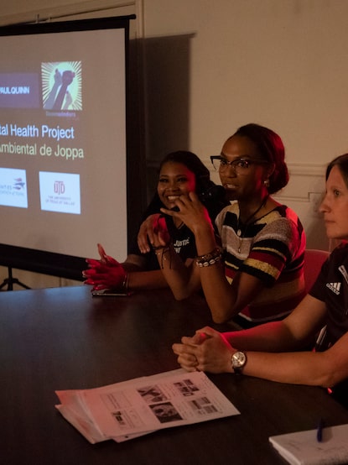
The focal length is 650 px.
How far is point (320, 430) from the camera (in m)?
1.21
